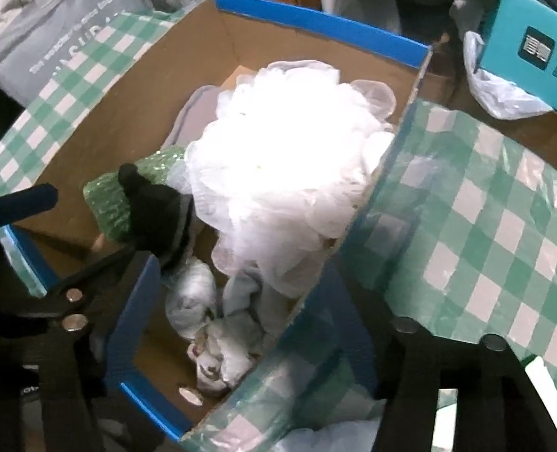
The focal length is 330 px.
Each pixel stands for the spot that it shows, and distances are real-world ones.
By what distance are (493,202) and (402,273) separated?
11.9 cm

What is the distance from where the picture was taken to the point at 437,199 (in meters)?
0.265

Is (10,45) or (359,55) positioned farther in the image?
(10,45)

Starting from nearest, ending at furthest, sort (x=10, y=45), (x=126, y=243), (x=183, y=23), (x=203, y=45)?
(x=126, y=243) < (x=183, y=23) < (x=203, y=45) < (x=10, y=45)

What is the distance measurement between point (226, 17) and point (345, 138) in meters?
0.219

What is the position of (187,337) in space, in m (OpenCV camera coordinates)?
(-0.062, 0.081, 0.219)

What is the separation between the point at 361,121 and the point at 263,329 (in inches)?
6.09

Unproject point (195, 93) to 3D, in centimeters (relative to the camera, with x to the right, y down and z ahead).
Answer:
(-8.9, -14.2, 32.5)

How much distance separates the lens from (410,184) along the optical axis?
11.01 inches

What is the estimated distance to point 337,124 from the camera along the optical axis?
18.9 cm

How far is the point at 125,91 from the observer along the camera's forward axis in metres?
0.253

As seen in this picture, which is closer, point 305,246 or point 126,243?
point 305,246

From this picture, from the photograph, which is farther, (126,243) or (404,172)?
(404,172)

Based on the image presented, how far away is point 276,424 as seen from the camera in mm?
226

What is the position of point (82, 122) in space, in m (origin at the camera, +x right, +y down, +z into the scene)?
(-0.164, -0.083, 0.230)

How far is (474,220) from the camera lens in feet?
0.860

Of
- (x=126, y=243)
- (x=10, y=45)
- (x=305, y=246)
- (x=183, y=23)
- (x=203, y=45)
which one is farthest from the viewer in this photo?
(x=10, y=45)

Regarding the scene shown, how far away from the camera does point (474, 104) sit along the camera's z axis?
47.3cm

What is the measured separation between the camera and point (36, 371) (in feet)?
0.202

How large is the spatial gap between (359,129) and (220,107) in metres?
0.096

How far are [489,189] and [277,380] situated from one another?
0.251 metres

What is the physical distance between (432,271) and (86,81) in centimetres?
52.0

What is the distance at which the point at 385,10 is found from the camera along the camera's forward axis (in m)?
0.625
